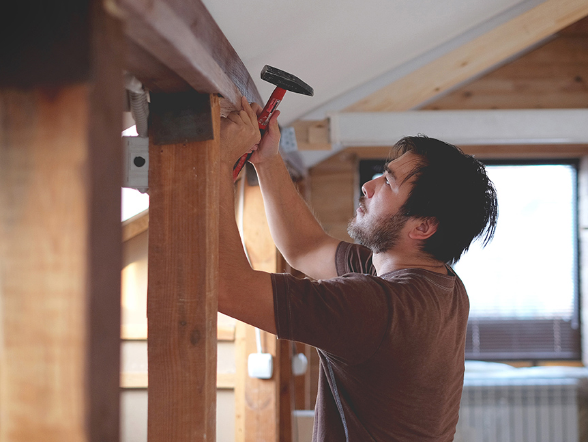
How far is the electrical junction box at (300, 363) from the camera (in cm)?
216.8
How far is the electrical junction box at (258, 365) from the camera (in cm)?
187.3
